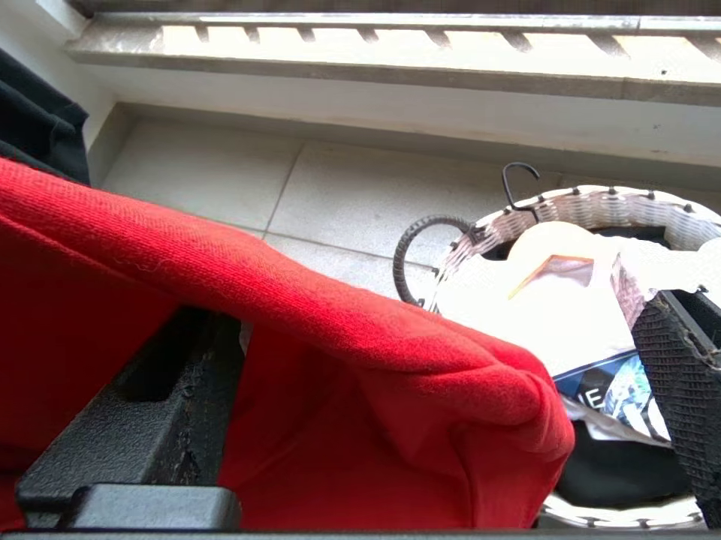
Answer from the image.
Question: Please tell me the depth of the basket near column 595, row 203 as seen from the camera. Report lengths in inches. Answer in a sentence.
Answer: The distance from the camera to the basket near column 595, row 203 is 21.5 in.

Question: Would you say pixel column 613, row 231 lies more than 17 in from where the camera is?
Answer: Yes.

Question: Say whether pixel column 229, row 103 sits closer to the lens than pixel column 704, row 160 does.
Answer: No.

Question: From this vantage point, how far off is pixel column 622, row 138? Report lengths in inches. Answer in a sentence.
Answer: Judging by eye, pixel column 622, row 138 is 30.1 in from the camera.

